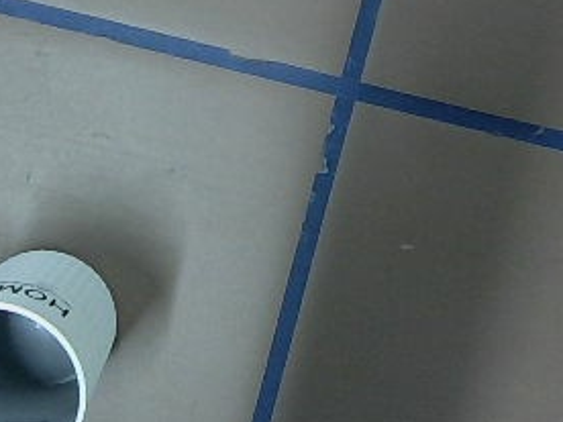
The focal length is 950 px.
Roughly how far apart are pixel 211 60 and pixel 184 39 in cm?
1.7

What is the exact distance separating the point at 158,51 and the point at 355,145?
4.53 inches

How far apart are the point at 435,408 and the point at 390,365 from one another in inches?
1.35

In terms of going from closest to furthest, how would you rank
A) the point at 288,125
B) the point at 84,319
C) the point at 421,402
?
the point at 84,319 < the point at 288,125 < the point at 421,402

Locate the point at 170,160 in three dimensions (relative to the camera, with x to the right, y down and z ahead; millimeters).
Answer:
(-59, -27, 501)

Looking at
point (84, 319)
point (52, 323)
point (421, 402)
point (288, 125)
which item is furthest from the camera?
point (421, 402)

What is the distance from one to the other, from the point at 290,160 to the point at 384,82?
6.4 centimetres

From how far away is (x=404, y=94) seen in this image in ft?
1.615

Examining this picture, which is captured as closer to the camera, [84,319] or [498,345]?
[84,319]

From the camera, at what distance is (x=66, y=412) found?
48.0 centimetres

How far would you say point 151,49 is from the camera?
1.600 feet

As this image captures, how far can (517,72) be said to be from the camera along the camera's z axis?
1.604 feet

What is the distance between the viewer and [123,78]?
49.1cm

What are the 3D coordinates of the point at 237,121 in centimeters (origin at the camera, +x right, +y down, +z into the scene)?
(-2.3, -4.7, 49.6)

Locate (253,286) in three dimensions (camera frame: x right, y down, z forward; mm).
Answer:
(-15, 40, 517)

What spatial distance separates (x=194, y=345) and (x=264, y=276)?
5.4 cm

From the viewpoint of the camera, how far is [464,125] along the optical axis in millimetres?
496

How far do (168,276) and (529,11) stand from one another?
0.236 m

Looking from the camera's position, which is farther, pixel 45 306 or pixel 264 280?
pixel 264 280

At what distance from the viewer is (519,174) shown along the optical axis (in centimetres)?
50.1

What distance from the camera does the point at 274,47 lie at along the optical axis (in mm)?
487

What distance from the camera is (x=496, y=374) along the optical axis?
52.6cm

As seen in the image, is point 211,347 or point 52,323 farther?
point 211,347
